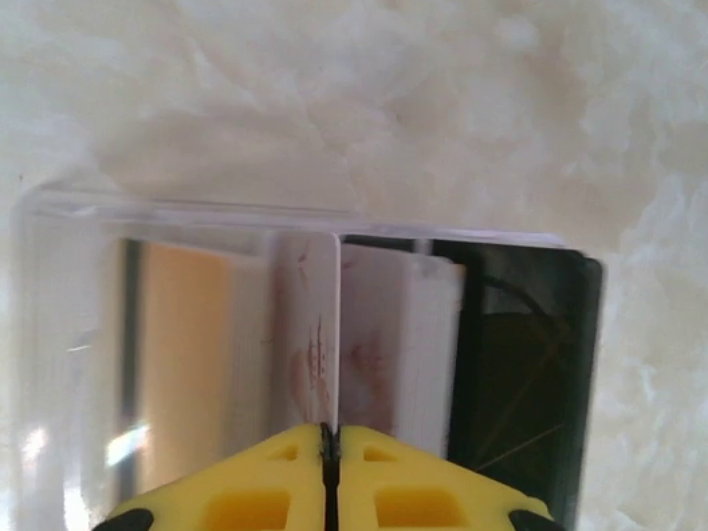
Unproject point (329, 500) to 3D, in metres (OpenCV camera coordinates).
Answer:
(-0.003, 0.031, 0.070)

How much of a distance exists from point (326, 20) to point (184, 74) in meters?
0.046

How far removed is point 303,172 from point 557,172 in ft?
0.334

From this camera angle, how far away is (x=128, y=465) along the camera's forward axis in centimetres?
14.6

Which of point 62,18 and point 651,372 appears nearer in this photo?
point 62,18

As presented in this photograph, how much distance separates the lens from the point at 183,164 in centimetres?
14.5

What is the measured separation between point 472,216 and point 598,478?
13.4 cm

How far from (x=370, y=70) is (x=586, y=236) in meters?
0.111

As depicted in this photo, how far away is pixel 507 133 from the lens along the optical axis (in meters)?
0.190

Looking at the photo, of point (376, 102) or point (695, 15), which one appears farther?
point (695, 15)

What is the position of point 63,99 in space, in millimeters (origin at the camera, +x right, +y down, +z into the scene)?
(-75, -43, 131)

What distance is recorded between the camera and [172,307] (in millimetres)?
139

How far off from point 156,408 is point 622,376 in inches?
7.52

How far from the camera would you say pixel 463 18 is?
0.581 ft

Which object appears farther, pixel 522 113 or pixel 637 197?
pixel 637 197

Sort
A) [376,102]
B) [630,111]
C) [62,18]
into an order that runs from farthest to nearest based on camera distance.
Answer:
[630,111] → [376,102] → [62,18]

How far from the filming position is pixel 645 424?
0.790 ft

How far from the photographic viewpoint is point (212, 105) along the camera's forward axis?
5.76 inches

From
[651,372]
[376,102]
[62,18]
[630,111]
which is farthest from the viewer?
[651,372]

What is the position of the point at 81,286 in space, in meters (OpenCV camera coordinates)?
(-0.073, 0.006, 0.138)

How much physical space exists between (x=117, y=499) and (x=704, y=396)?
0.845 feet

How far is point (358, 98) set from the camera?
6.49 inches

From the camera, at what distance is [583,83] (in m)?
0.203
